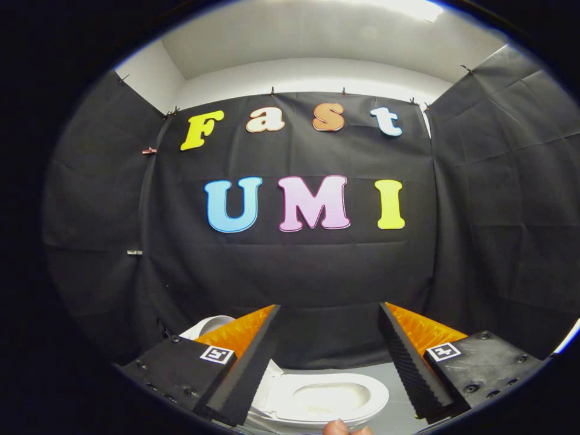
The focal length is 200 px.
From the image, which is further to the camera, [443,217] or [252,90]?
[252,90]

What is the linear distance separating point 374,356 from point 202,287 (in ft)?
3.870

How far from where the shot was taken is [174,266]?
3.129 ft

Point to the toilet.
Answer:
(327, 399)

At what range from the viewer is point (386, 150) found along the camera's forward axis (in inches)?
37.88

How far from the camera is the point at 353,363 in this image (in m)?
0.859

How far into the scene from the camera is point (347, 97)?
1.018 meters

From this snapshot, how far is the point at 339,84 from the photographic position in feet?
3.425

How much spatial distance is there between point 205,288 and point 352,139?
126.9 cm

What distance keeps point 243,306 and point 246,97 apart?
1.472m

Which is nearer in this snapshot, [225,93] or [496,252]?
[496,252]

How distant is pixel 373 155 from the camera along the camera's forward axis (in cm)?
96.3

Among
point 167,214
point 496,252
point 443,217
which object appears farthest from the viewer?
point 167,214

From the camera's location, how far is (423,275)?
2.824 feet

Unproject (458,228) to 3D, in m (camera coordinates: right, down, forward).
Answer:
(0.886, 0.063, 0.750)

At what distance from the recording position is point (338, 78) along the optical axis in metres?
1.054

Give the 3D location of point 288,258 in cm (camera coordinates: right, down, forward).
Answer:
(-1.2, 22.5, 92.9)

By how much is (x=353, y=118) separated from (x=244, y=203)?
2.784 feet
